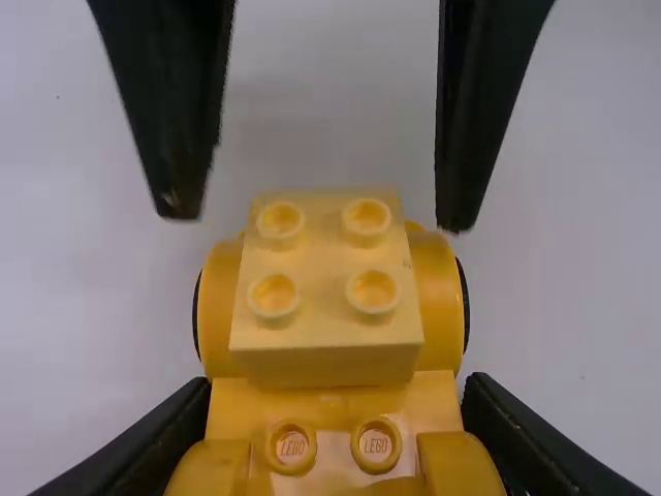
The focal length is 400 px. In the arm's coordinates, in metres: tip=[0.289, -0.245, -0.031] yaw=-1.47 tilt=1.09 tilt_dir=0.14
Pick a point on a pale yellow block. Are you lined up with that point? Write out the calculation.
Pale yellow block: pixel (325, 280)
Going straight down, the gripper lands at: (341, 398)
Offset right in the picture ≈ 0.000 m
Offset up in the picture ≈ 0.011 m
Picture right, in the arm's axes = (cos(yaw), sin(yaw)) = (cos(-1.47), sin(-1.47)) = (0.101, -0.995)
Picture up, in the arm's axes = (-sin(yaw), cos(yaw)) = (0.995, 0.101)
Move = offset right · picture right + offset up · picture up = 0.000 · (0.101, -0.995) + 0.011 · (0.995, 0.101) = (0.011, 0.001) m
Goal = tip + move = (0.289, -0.245) + (0.011, 0.001) = (0.300, -0.244) m
Distance to move = √(0.011² + 0.001²) = 0.011 m
Lined up (within 0.02 m)? 0.011 < 0.02, so yes
